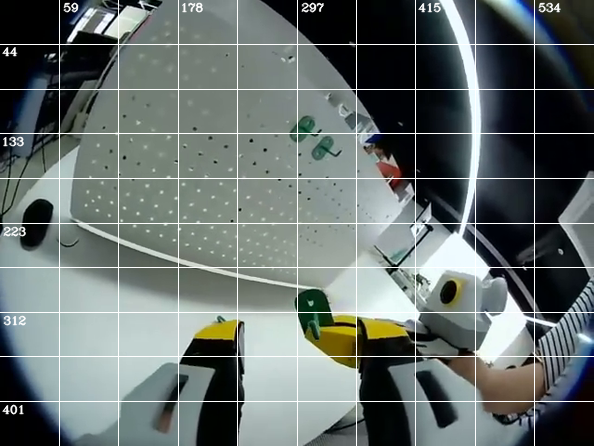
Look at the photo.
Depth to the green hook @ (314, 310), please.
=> The distance from the camera to the green hook @ (314, 310) is 5 in.
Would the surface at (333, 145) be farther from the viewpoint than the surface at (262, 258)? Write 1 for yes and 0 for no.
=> 0
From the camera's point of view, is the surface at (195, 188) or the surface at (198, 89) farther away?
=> As for the surface at (198, 89) and the surface at (195, 188), the farther away is the surface at (195, 188).
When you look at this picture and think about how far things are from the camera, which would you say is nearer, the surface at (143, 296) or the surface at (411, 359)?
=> Between the surface at (143, 296) and the surface at (411, 359), the lens is nearest to the surface at (411, 359).
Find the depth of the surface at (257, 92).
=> The surface at (257, 92) lies at roughly 8 in from the camera.
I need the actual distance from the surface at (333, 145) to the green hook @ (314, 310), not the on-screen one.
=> The actual distance between the surface at (333, 145) and the green hook @ (314, 310) is close to 11 in.
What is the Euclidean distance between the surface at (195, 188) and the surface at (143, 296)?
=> A string stretched from the surface at (195, 188) to the surface at (143, 296) would measure 7 in.
